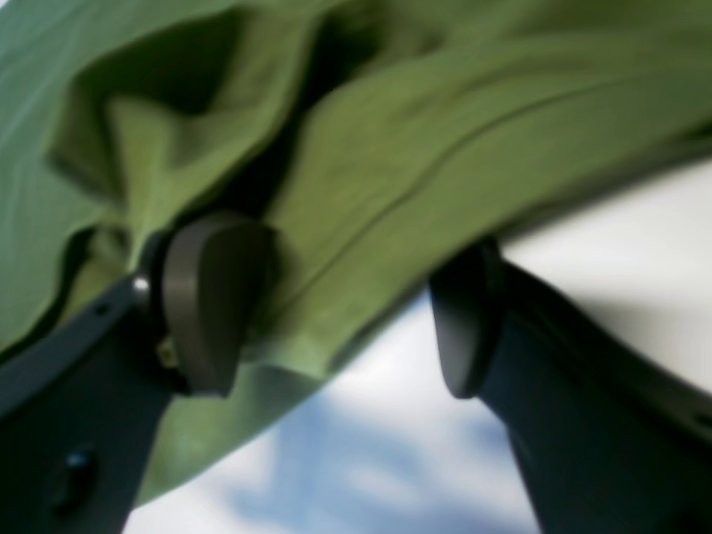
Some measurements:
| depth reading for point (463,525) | 4.7 in |
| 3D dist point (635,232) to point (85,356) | 4.8 in |
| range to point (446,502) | 4.8 in |
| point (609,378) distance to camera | 2.4 in |
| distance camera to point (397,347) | 5.4 in |
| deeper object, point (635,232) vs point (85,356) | Point (635,232) |
